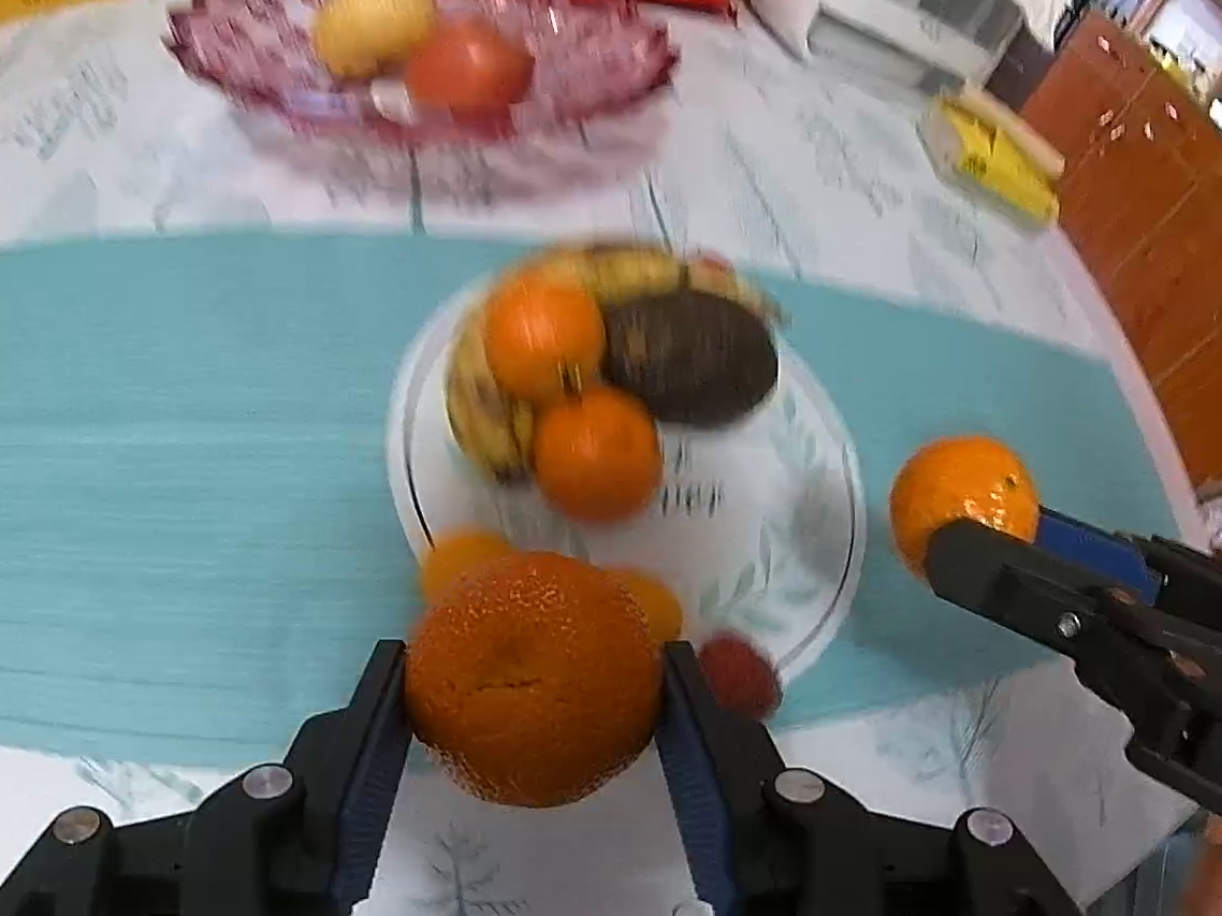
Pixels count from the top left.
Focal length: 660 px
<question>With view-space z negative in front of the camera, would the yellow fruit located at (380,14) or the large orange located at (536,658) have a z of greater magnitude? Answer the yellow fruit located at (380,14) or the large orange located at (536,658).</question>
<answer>the yellow fruit</answer>
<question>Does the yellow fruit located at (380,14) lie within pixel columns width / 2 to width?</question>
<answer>no</answer>
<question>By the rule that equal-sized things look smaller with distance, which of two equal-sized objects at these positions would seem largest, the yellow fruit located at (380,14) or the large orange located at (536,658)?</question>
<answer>the large orange</answer>
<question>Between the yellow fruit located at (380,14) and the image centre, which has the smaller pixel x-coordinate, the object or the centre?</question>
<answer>the object</answer>
